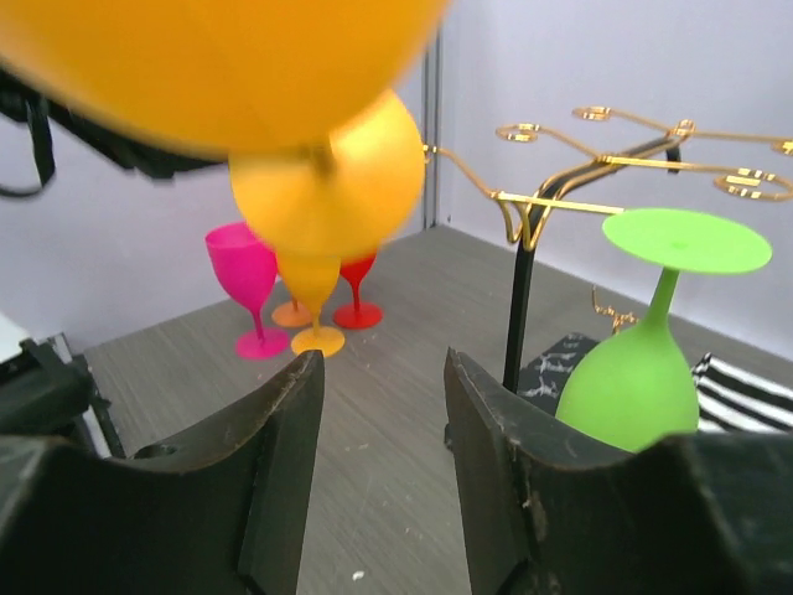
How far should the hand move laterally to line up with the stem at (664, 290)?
right: 14.7 centimetres

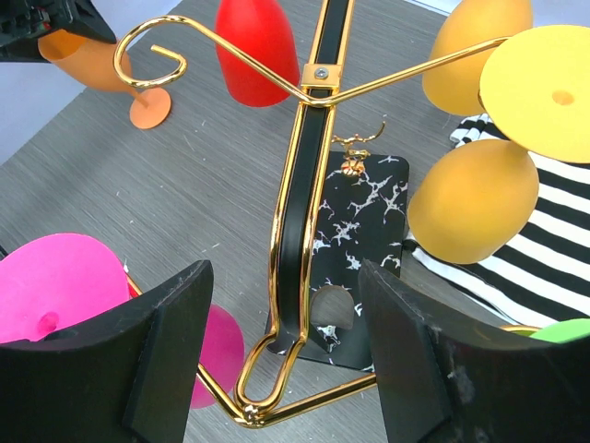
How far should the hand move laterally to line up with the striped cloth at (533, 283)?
right: 26.7 centimetres

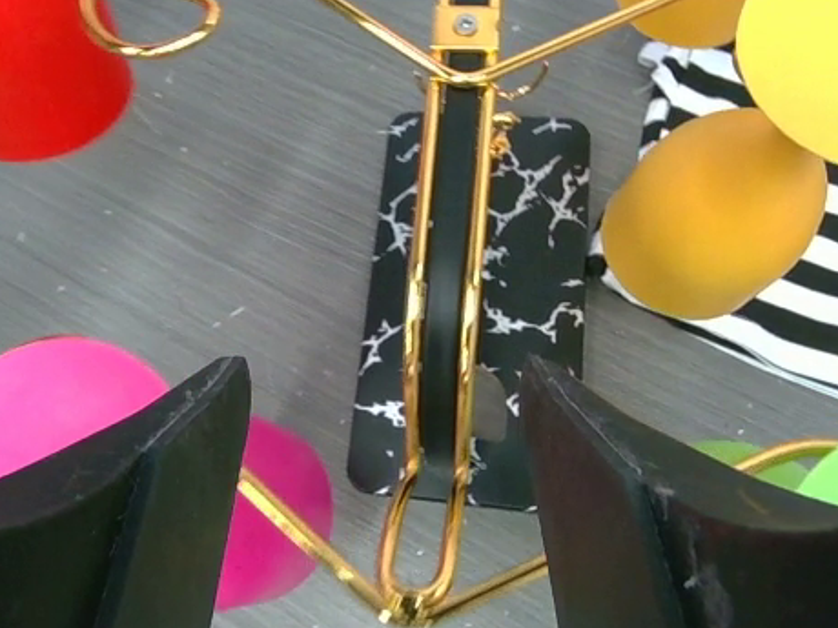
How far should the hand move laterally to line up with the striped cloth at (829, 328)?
right: 27.6 centimetres

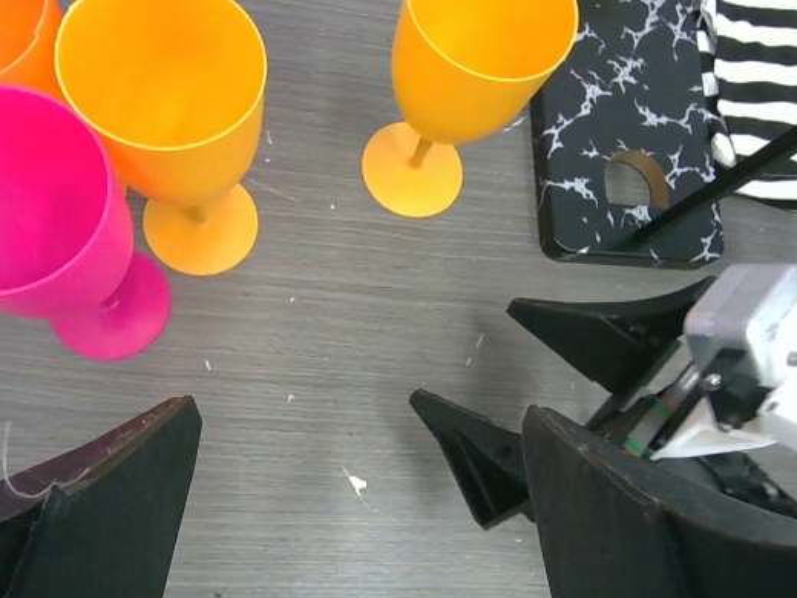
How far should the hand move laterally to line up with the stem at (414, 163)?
right: 3.4 centimetres

